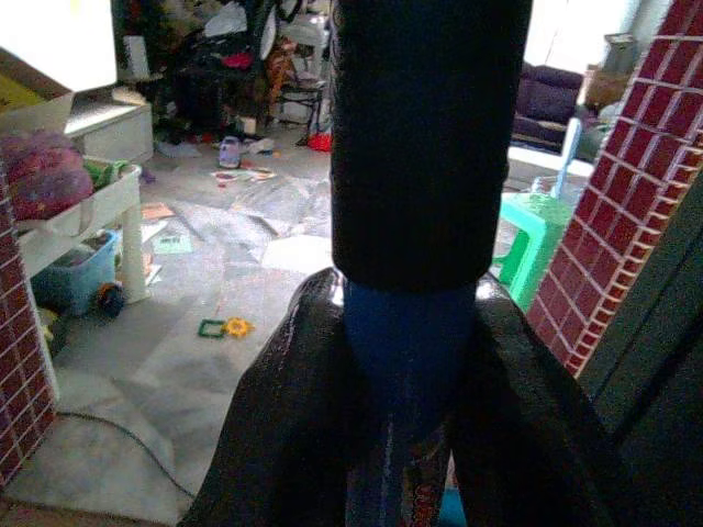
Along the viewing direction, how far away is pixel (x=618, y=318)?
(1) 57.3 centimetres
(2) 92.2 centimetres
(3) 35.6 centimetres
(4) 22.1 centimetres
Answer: 1
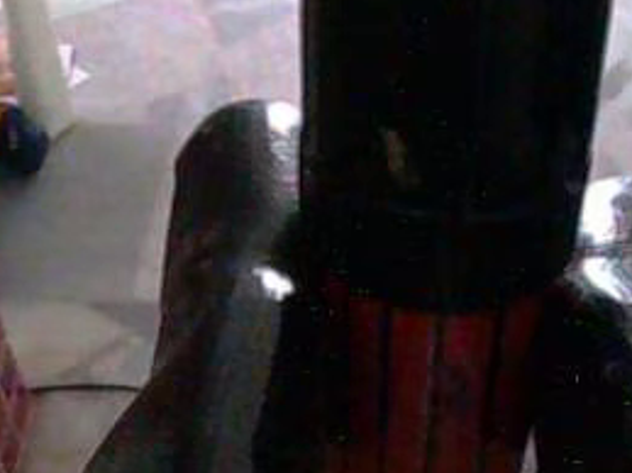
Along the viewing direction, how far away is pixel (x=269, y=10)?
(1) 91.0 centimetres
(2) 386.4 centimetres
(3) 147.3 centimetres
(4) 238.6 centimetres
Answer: 3
